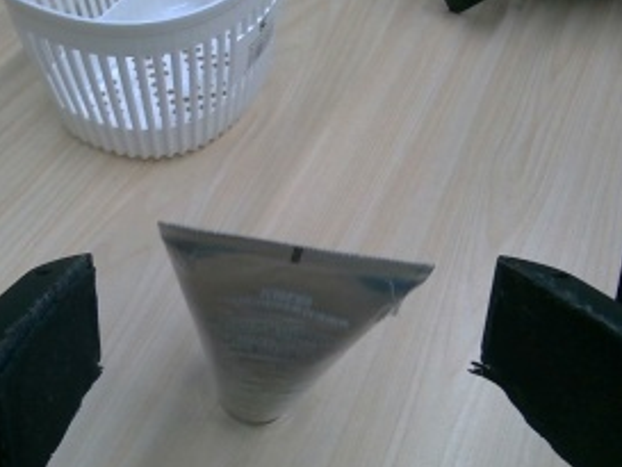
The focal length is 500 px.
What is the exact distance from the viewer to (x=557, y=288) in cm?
8.7

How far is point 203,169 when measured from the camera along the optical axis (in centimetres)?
28.9

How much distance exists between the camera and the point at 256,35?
10.00 inches

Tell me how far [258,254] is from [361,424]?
152 millimetres

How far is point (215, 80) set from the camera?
0.252 metres

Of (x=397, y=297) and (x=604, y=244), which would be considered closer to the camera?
(x=397, y=297)

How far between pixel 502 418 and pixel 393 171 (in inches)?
5.80

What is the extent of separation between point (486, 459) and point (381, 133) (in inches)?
7.60

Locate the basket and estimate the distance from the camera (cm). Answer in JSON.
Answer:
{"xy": [142, 53], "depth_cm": 21.0}

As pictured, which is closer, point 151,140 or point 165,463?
point 165,463

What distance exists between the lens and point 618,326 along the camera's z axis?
75 millimetres

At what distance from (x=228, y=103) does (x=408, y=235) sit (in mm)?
126

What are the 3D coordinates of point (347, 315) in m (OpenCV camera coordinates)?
(0.009, 0.021, 0.128)

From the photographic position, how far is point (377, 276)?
11.5 cm

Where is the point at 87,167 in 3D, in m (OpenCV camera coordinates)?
(-0.131, -0.039, 0.277)

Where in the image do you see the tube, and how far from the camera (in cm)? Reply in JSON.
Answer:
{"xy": [279, 301], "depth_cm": 12.5}

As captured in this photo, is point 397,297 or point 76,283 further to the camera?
point 397,297

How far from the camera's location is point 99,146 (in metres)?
0.279

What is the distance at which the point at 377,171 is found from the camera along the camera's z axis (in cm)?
30.9
